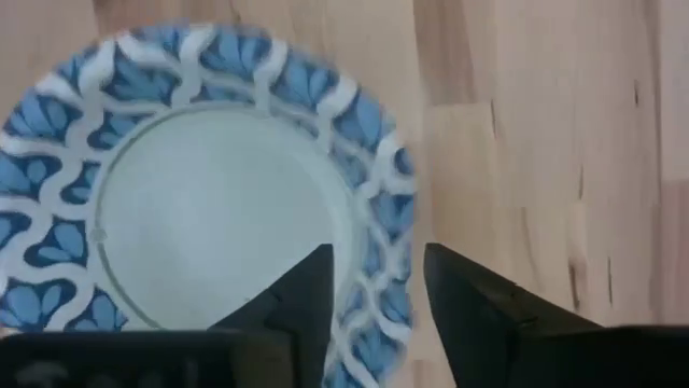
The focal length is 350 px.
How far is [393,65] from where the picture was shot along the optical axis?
19.7 centimetres

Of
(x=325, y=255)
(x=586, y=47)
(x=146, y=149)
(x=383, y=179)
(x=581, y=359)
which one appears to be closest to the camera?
(x=581, y=359)

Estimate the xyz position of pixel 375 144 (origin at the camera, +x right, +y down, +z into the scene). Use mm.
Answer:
(12, -21, 142)

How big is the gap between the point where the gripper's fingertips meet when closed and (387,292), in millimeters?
53

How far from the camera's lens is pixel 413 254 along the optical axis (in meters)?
0.209

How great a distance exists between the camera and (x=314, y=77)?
0.136m

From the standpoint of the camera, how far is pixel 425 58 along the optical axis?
0.196 m

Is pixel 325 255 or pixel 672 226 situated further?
pixel 672 226

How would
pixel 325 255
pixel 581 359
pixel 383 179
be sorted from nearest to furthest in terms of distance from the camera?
pixel 581 359 < pixel 325 255 < pixel 383 179

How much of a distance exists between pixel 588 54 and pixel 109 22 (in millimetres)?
271

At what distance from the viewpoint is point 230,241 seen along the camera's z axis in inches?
7.00

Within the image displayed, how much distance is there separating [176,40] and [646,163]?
253 millimetres

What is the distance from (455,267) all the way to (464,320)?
0.50 inches

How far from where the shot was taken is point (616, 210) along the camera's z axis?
8.09 inches

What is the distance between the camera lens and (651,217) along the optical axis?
206 millimetres

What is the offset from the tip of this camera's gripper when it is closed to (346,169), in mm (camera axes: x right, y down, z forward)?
(-10, -31, 52)

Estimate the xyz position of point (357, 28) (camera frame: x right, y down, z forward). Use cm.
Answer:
(0.7, -9.4, 19.6)

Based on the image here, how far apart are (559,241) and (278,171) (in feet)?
0.555

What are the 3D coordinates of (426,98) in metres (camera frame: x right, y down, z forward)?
(0.046, -0.055, 0.199)

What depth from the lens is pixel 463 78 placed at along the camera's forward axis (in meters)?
0.197

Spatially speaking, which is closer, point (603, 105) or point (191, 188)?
point (191, 188)

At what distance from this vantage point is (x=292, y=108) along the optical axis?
0.489ft

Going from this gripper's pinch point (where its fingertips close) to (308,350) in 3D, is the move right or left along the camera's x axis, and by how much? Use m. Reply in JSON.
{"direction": "left", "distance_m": 0.018}

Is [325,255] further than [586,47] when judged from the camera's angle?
No

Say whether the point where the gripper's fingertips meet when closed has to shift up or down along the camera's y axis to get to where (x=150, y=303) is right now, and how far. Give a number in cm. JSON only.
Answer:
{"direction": "down", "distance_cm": 3.5}

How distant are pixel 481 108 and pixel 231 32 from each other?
0.454 feet

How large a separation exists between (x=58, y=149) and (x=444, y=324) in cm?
17.4
